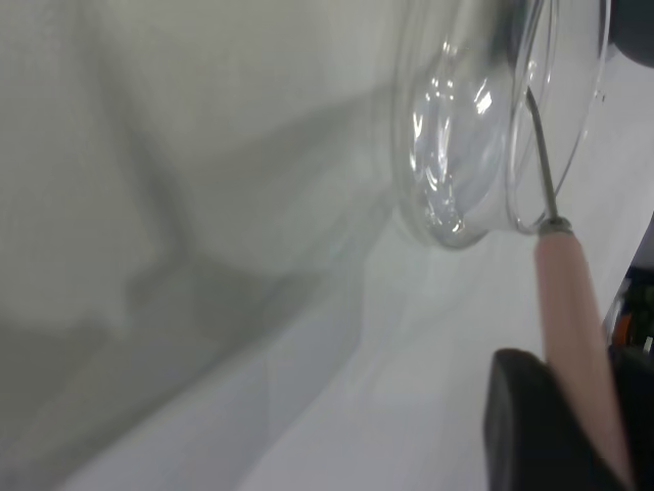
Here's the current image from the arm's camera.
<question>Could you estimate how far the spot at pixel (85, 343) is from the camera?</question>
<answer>89 mm</answer>
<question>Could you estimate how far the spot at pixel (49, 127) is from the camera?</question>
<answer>77 mm</answer>
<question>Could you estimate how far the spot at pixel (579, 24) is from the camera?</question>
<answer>256 mm</answer>
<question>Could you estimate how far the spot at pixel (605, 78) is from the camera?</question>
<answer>320 mm</answer>
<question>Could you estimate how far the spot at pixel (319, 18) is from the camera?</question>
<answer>117 mm</answer>
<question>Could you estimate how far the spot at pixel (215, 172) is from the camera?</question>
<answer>103 mm</answer>
